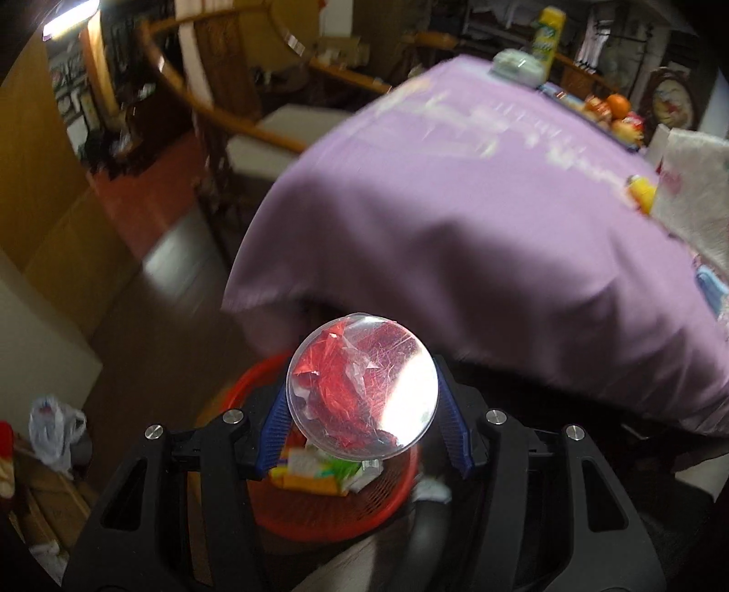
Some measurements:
Q1. At what distance from the camera does point (299, 258) appear?
A1. Somewhere near 0.188 m.

Q2. In this picture, how far from the camera is point (264, 108)?
A2. 1.363 m or so.

Q3. Can you tell how far point (361, 353) is from the camera?
A3. Depth: 0.102 m.

Q4. Which of point (313, 159) and point (581, 165) is at the front, depth-wise?
A4. Going with point (313, 159).

Q5. point (170, 444) or point (350, 332) nearer to camera
A5. Should be point (170, 444).

